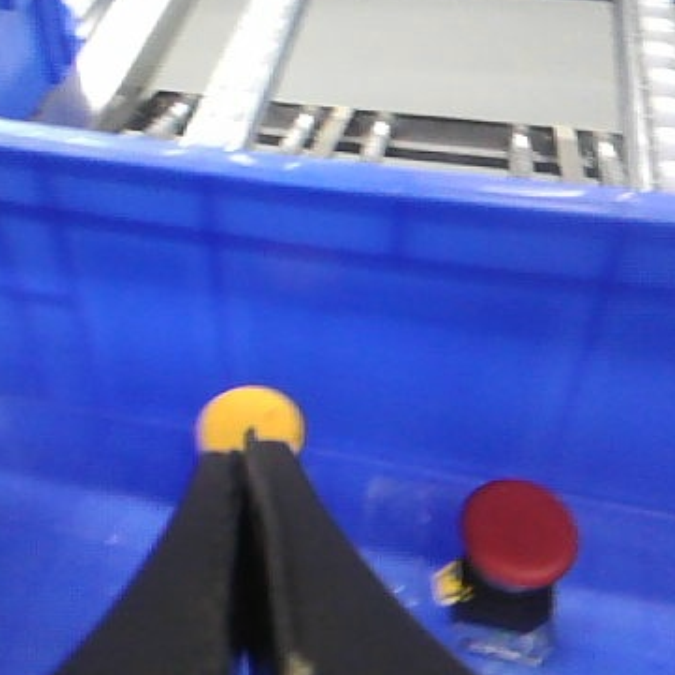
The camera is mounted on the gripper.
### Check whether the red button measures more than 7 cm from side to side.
no

